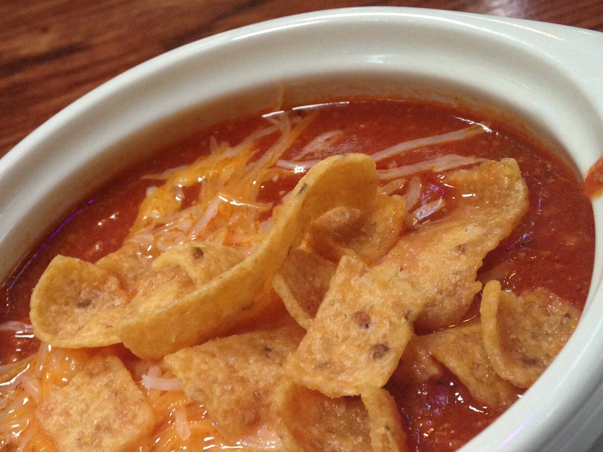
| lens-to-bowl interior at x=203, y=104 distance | 22.0 centimeters. |
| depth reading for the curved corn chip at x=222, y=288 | 17.4 centimeters. |
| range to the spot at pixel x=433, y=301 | 17.2 centimeters. |
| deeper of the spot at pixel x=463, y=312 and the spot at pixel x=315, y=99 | The spot at pixel x=315, y=99. |
